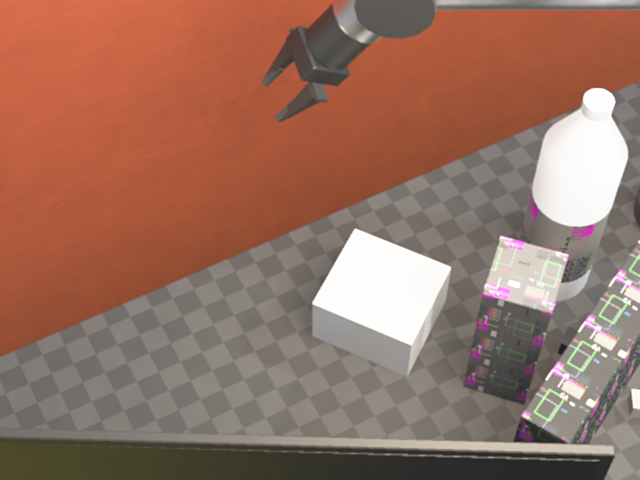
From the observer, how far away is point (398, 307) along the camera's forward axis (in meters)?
1.421

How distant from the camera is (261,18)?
171.4 cm

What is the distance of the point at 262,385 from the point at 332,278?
0.473 feet

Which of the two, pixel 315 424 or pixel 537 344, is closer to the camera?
pixel 537 344

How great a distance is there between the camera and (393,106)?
2.024 meters

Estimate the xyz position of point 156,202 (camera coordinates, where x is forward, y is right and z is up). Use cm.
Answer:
(191.3, -24.3, 5.6)

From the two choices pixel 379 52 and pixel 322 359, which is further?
pixel 379 52

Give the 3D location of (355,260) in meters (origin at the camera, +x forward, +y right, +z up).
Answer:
(1.455, 0.040, -0.023)

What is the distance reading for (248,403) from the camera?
1.436m

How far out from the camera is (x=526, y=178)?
5.292ft

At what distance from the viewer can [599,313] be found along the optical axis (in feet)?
4.181

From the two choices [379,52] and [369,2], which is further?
[379,52]

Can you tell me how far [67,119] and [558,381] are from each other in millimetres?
772

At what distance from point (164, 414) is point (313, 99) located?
38.6 cm

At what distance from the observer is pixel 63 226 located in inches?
72.75

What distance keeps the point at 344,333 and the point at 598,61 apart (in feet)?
3.260

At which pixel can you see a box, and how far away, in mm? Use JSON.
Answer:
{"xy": [380, 301], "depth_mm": 1425}

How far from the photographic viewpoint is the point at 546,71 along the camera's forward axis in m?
2.167
